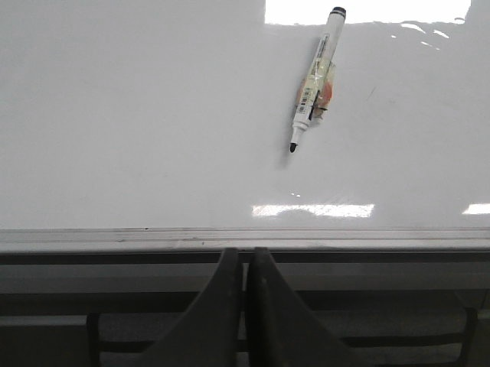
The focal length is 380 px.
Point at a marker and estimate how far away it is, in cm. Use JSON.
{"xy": [315, 91], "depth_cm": 32.4}
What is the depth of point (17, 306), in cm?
36.4
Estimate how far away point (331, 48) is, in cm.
33.2
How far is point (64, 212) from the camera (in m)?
0.32
